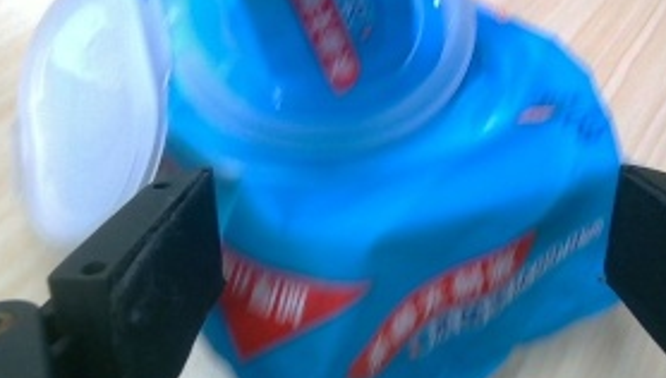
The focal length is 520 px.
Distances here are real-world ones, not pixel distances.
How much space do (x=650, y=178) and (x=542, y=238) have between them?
49 millimetres

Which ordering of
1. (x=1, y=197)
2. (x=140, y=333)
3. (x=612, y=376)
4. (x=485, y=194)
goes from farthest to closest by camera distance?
(x=1, y=197), (x=612, y=376), (x=485, y=194), (x=140, y=333)

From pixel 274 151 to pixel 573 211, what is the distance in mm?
75

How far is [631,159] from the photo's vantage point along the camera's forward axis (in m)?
0.19

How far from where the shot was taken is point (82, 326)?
0.07m

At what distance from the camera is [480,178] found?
0.13 meters

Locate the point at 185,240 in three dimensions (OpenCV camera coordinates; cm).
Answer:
(-2.3, 0.8, 8.4)

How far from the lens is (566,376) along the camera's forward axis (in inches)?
6.16

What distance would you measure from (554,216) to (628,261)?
0.04 meters

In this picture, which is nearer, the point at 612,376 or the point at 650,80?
the point at 612,376

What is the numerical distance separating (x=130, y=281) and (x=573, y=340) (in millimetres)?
143

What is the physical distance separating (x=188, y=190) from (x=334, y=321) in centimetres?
5.0

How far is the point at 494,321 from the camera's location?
134mm

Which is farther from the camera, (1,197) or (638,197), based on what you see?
(1,197)

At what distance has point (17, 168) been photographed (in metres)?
0.20

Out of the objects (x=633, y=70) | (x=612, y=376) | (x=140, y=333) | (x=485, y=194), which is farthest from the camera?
(x=633, y=70)

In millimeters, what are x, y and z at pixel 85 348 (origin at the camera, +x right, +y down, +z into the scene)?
(-31, 20, 68)

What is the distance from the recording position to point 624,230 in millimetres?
88

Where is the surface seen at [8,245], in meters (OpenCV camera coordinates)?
(-0.111, 0.019, 0.184)

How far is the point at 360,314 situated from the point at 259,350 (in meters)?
0.02

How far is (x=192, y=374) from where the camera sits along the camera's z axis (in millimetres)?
175

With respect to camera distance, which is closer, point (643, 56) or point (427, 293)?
point (427, 293)

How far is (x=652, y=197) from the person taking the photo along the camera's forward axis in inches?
3.18
